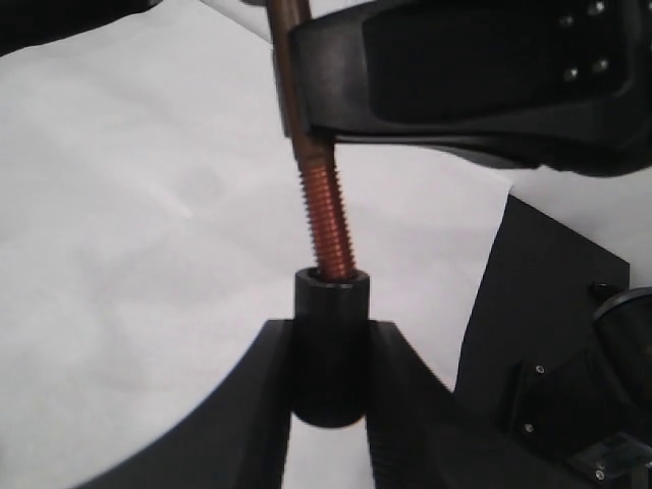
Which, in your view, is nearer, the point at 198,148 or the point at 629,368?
the point at 629,368

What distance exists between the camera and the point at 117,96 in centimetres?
58.5

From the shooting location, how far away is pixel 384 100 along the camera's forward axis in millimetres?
100

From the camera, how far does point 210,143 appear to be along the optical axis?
0.581m

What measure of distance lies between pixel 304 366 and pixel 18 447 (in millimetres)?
312

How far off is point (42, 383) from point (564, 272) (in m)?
0.566

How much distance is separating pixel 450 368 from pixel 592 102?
418mm

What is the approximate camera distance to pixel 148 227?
47.6 cm

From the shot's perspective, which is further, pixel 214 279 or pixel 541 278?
pixel 541 278

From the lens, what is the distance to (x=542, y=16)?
0.094 meters

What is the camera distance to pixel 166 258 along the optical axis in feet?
1.509

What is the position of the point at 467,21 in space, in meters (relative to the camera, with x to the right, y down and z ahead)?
(0.026, -0.037, 0.095)

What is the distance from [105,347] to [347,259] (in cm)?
33.8

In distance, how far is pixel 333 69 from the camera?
0.100 metres

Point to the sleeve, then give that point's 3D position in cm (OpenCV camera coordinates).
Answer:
(328, 307), at (0.0, 1.8, 10.9)

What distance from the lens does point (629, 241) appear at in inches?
26.29

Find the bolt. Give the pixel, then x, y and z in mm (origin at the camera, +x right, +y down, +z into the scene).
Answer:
(324,218), at (-1, -1, 111)

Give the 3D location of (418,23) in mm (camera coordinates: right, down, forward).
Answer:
(17, -37, 95)

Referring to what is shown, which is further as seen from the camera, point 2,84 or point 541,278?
point 541,278
